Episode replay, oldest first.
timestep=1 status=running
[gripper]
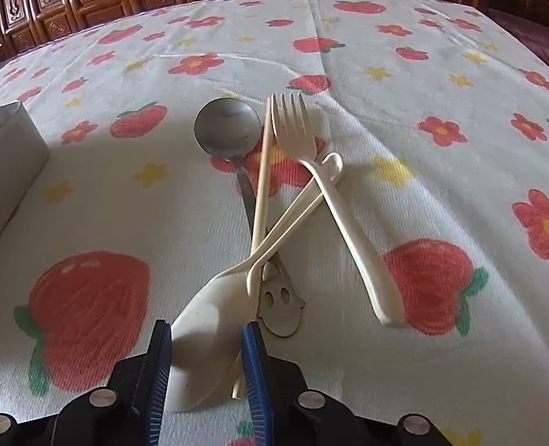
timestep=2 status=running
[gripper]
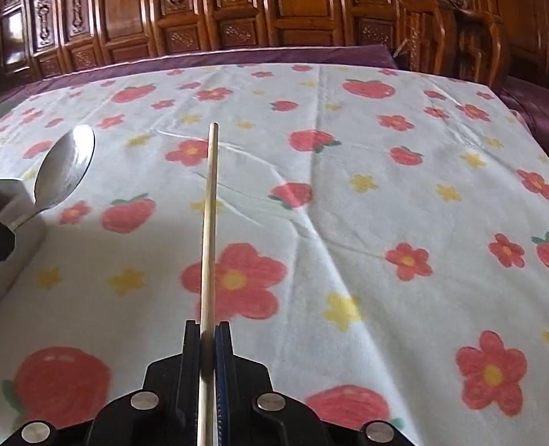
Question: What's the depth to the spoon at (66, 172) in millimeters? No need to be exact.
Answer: Roughly 157 mm

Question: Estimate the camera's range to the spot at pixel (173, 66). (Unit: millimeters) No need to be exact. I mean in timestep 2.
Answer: Roughly 1026 mm

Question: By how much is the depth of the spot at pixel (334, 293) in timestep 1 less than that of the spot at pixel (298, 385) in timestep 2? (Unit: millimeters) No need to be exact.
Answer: 24 mm

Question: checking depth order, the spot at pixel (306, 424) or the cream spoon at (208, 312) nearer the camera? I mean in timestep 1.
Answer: The spot at pixel (306, 424)

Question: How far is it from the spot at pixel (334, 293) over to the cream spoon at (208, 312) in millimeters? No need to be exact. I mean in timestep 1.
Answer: Roughly 54 mm

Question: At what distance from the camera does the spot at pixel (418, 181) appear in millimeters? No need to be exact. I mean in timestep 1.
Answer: Roughly 186 mm

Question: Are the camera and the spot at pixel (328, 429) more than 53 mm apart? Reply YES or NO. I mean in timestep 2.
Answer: YES

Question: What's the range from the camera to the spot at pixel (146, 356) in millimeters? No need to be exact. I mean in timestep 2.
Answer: Roughly 182 mm

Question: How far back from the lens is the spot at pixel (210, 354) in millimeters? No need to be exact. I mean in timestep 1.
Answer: Roughly 116 mm

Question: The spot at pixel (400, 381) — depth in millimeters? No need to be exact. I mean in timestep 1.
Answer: Roughly 117 mm

